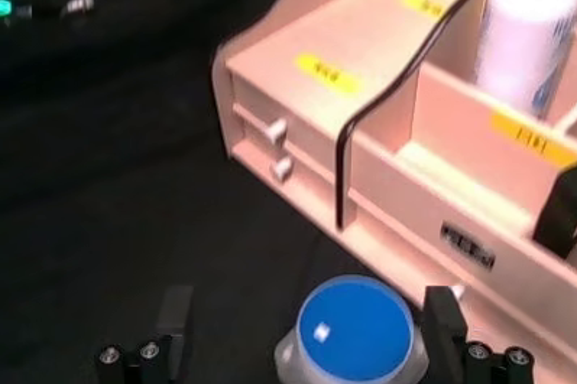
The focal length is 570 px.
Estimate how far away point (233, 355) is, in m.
0.32
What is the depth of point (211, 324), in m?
0.33
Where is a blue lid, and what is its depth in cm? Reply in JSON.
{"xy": [355, 322], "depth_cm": 26.6}
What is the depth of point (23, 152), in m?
0.44
